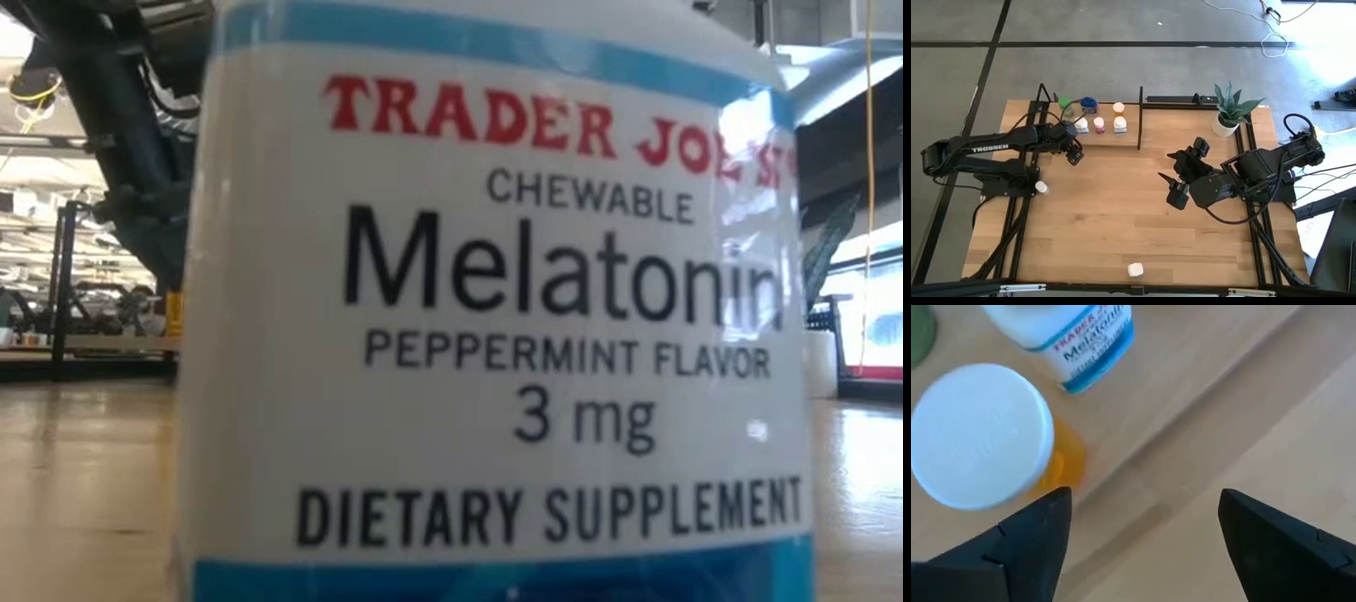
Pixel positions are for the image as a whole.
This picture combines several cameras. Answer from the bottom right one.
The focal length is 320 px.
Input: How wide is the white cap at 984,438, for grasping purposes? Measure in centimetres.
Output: 4.4 cm
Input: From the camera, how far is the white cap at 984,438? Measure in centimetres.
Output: 9.2 cm
